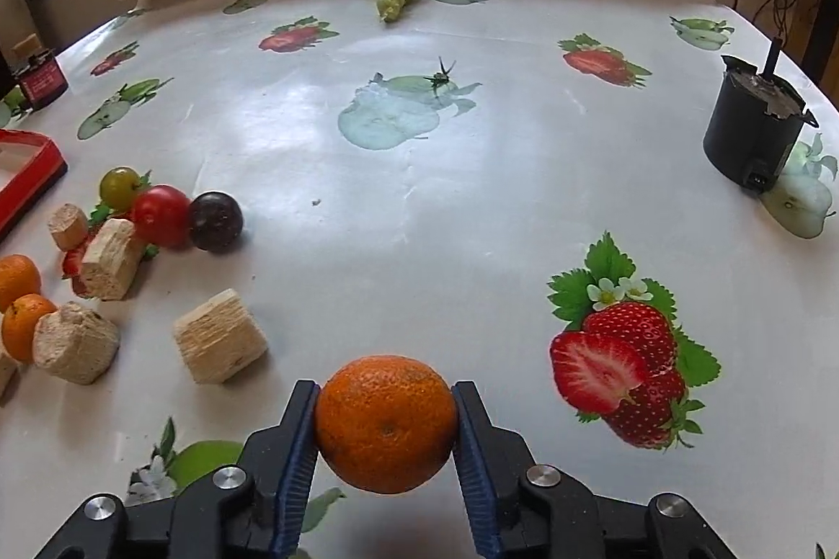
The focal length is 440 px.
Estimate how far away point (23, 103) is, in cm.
37.8
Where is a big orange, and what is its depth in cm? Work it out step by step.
Location: (384, 415)
Endpoints: (315, 424), (457, 424)
Span in the image = 457 − 315 = 142 px
True span ≈ 3.3 cm
Depth = focal length × true span / span in the image = 440 × 3.3 / 142 = 10.2 cm
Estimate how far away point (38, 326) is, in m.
0.153
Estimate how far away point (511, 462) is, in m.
0.080
